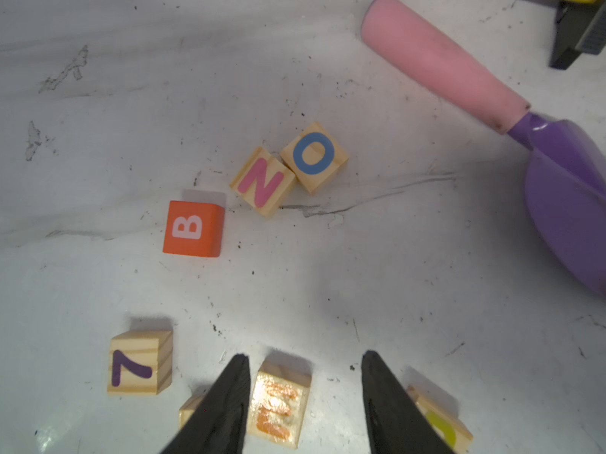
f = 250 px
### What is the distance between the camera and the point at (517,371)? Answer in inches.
5.5 inches

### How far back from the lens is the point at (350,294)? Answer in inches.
6.0 inches

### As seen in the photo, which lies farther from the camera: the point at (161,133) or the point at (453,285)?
the point at (161,133)

